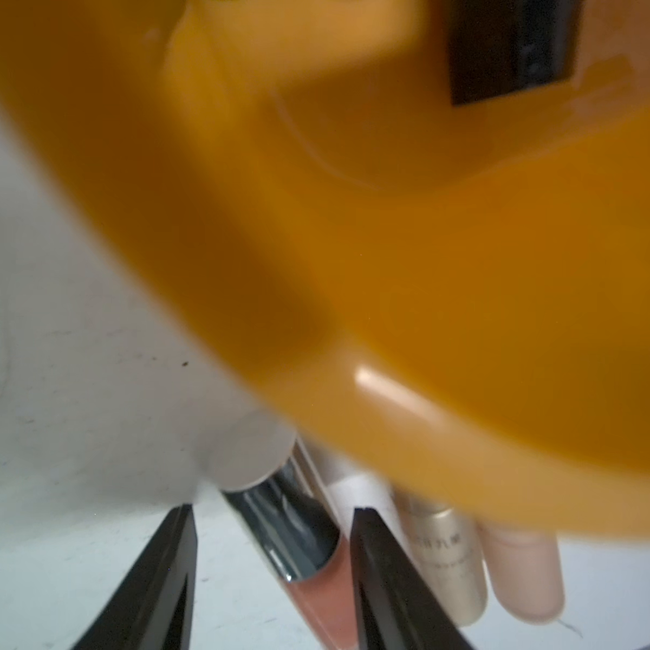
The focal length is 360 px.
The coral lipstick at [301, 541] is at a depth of 8.1 centimetres.
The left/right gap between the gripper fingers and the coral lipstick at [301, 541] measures 0.3 centimetres to the right.
